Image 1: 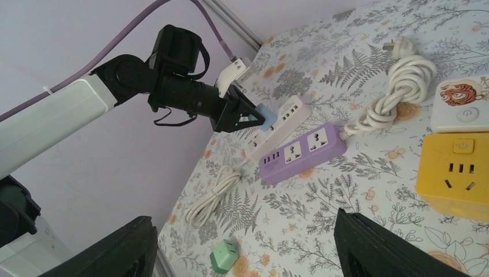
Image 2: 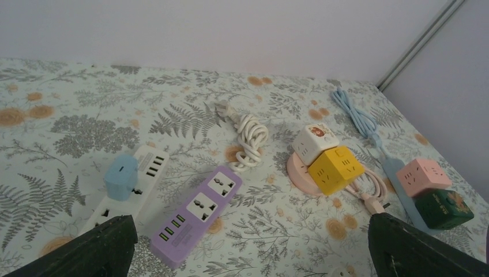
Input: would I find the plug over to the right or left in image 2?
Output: left
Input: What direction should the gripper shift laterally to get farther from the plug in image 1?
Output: left
